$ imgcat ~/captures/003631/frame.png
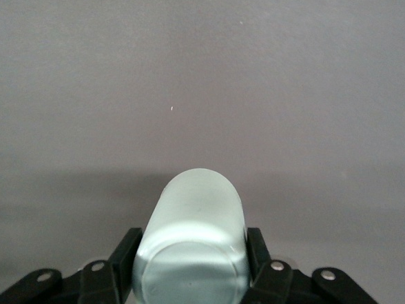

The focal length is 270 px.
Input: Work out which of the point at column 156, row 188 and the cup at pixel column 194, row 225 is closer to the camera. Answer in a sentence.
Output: The cup at pixel column 194, row 225 is closer.
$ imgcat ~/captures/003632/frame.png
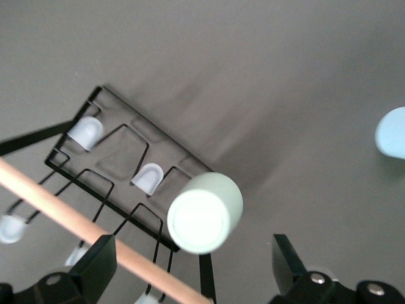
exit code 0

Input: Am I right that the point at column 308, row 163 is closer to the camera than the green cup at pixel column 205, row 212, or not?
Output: No
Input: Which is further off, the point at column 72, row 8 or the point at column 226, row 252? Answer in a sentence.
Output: It would be the point at column 226, row 252.
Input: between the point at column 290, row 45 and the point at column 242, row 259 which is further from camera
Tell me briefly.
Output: the point at column 242, row 259
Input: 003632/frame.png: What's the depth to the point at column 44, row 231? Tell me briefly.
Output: Close to 387 millimeters.
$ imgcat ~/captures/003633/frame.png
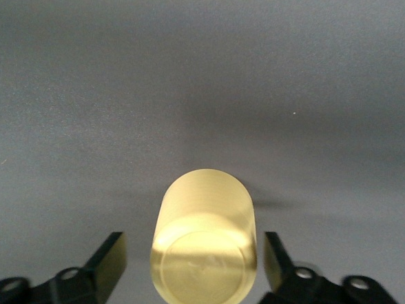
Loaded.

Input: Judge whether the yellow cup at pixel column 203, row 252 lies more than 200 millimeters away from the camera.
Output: No
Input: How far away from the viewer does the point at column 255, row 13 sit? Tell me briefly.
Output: Close to 200 millimeters.
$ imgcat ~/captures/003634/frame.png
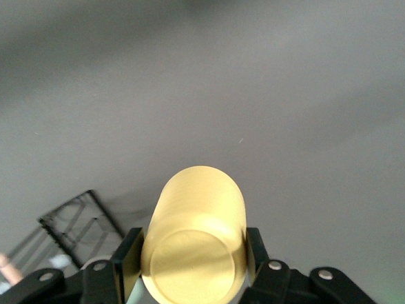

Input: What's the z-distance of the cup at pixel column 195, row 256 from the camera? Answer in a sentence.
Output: That's 133 millimeters.
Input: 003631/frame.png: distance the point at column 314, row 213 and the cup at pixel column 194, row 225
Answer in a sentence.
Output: It's about 245 millimeters.
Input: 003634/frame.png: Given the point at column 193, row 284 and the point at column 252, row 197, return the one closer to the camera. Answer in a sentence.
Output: The point at column 193, row 284 is closer.
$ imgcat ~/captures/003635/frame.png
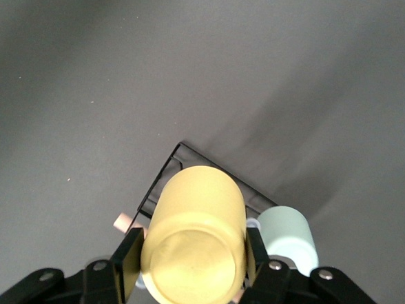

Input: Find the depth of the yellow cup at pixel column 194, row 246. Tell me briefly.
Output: Estimated at 136 millimeters.
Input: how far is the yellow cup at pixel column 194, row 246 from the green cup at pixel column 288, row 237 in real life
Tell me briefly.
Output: Roughly 178 millimeters.
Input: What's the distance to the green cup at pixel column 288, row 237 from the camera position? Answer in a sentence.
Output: It's 280 millimeters away.
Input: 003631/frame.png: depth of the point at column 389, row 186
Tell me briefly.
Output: 317 millimeters.
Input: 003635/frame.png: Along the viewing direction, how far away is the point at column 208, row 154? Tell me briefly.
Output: Approximately 418 millimeters.
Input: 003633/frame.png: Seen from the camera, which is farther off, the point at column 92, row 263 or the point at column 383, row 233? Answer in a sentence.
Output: The more distant is the point at column 383, row 233.
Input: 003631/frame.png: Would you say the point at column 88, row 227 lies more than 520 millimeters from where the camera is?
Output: No
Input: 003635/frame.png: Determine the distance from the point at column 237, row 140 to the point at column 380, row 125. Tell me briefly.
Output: approx 224 millimeters
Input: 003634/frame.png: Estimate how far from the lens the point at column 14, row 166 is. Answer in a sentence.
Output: The camera is 526 millimeters from the point at column 14, row 166.
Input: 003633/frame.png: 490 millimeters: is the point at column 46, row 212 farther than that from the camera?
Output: No
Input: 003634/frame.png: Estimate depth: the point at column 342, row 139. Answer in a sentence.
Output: I'd estimate 496 millimeters.
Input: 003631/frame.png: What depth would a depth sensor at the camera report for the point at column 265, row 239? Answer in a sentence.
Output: I'd say 335 millimeters.
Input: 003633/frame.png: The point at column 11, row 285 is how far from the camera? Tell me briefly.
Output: Maybe 100 millimeters.
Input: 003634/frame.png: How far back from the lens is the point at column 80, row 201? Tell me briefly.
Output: About 545 millimeters from the camera.
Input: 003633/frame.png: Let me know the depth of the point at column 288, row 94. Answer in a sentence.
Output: I'd estimate 206 millimeters.
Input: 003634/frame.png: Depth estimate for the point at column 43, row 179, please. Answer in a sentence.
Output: It's 533 millimeters away.
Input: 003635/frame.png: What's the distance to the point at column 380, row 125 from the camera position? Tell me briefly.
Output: Roughly 409 millimeters.
